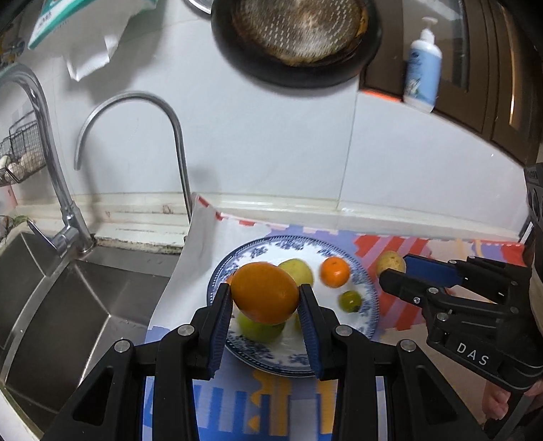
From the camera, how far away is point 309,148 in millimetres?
319

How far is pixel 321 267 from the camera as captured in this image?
0.924 feet

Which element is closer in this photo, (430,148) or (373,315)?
(373,315)

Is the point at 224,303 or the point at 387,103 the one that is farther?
the point at 387,103

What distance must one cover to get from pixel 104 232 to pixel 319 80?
0.472 metres

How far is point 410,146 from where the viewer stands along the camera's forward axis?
0.298 m

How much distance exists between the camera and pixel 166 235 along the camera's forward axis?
1.189 ft

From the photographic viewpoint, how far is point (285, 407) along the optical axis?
15.2 cm

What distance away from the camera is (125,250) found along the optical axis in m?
0.342

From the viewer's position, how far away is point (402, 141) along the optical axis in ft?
0.969

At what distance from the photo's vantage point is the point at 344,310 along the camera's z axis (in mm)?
241

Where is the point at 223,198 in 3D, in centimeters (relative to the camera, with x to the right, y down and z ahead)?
(-8.2, -3.8, 37.0)

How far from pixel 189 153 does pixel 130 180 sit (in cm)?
14.2

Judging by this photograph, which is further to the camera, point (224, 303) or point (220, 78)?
point (220, 78)

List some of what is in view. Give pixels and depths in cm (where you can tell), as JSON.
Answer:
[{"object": "curved tap", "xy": [138, 95], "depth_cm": 15.9}, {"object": "dark pan", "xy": [296, 38]}, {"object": "blue-and-white plate", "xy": [368, 295], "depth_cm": 26.0}, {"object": "steel sink", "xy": [53, 295]}, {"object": "pump bottle", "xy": [422, 70]}]

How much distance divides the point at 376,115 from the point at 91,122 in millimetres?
358

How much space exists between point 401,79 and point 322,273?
0.371m

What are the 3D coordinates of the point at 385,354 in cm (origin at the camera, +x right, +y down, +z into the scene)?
(4.3, 4.9, 6.2)
